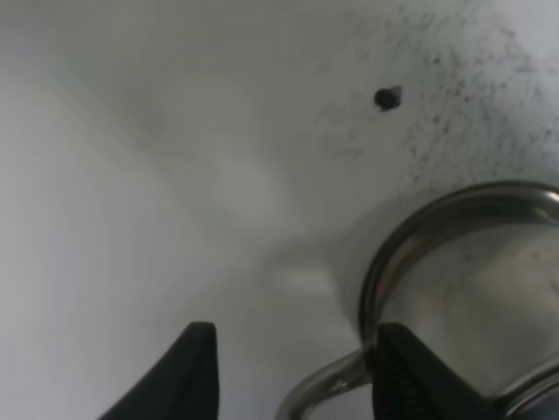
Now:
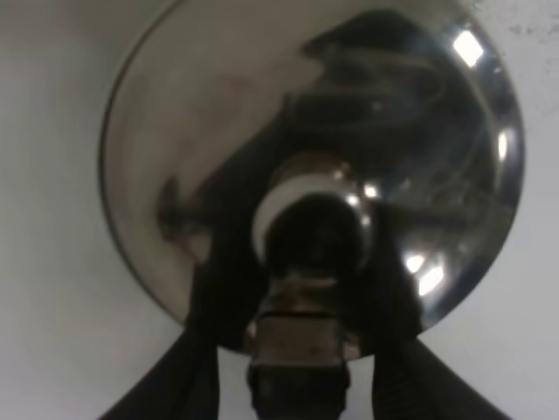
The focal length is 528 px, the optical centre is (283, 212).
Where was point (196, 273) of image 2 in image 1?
moved
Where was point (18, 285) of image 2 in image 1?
out of view
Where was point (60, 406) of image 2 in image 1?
out of view
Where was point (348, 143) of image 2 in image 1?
out of view
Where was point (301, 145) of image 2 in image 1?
out of view
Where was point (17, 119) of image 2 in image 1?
[225, 316]
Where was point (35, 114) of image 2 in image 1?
[244, 314]
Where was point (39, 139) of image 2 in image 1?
[242, 337]
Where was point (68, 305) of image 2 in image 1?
out of view
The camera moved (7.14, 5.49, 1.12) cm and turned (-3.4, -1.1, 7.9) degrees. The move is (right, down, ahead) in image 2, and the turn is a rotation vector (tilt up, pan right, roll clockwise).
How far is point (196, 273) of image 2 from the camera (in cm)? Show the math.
Match in image 1: it moved, so can't triangulate
Depth by eye ≈ 10.7 cm
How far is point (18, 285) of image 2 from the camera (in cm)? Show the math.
Match in image 1: out of view, so can't triangulate
Depth by eye ≈ 18.3 cm
